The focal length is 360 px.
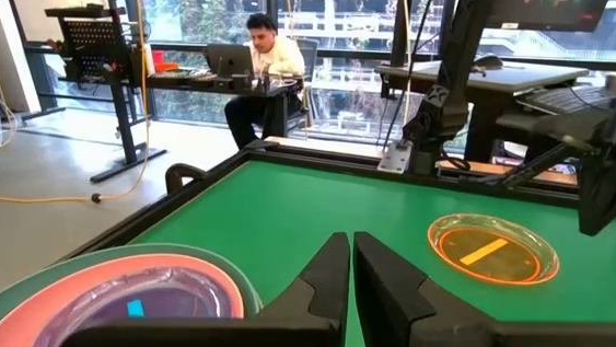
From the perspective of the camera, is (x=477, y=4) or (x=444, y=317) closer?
(x=444, y=317)

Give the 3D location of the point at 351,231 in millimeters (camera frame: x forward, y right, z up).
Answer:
(521, 65, -86)

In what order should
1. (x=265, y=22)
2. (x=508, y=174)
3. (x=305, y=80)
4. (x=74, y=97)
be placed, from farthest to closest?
(x=74, y=97)
(x=305, y=80)
(x=265, y=22)
(x=508, y=174)

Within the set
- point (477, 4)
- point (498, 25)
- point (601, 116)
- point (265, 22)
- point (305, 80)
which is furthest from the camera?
point (305, 80)

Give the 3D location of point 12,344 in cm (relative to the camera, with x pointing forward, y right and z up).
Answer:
(28.1, -23.6, -13.6)

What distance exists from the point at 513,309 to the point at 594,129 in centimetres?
20.3

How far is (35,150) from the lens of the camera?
3500 millimetres

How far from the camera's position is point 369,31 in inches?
123.79

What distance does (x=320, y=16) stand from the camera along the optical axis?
3224 mm

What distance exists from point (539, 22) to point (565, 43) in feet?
7.862

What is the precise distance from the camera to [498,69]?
3.752 feet

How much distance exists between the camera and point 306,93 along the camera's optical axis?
2.805m

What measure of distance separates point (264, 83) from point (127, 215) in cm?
126.4

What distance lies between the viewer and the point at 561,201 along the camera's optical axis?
59.0cm

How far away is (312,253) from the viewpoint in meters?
0.471

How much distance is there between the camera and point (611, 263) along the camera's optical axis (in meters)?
0.449

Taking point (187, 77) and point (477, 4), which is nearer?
point (477, 4)

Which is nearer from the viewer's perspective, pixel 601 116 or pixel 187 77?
pixel 601 116

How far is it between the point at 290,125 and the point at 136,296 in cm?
230.5

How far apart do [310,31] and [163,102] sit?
1.800 meters

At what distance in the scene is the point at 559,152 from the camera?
583 millimetres

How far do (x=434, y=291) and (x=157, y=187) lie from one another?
9.594 ft

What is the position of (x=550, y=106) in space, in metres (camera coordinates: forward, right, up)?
(0.869, 0.606, 0.167)
